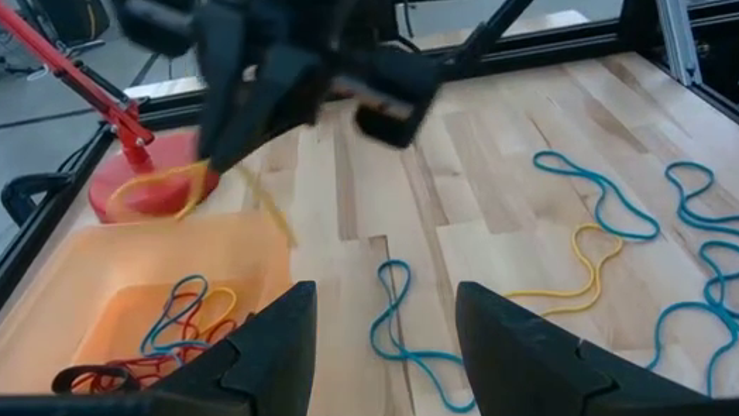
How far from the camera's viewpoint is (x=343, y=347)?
326mm

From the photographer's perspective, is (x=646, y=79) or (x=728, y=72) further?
(x=728, y=72)

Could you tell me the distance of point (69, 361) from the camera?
1.120 feet

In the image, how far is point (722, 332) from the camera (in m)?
0.301

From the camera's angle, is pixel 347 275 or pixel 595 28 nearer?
pixel 347 275

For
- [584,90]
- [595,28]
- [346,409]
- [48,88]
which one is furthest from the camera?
[48,88]

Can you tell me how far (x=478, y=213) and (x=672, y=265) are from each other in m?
0.149

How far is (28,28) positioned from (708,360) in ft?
2.125

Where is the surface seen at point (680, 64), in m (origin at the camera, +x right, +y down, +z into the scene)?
(0.357, -0.165, 0.545)

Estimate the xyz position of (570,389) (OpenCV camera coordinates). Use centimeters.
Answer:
(2.7, 2.5, 6.2)

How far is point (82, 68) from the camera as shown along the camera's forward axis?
0.470 m

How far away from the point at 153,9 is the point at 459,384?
0.289 metres

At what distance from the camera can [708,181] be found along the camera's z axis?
1.348ft

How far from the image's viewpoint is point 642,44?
1.986ft

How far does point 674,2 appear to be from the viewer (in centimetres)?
55.0

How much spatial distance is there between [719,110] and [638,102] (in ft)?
0.245

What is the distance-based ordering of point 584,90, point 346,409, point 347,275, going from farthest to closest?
point 584,90
point 347,275
point 346,409

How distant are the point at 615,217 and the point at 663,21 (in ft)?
1.036

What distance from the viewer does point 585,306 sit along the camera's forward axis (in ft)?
1.075

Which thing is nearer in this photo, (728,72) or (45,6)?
(728,72)

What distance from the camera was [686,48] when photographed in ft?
1.782

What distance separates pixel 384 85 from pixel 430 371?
0.187 meters

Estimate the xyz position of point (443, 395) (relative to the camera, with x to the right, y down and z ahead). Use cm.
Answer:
(4.7, 12.0, 28.9)
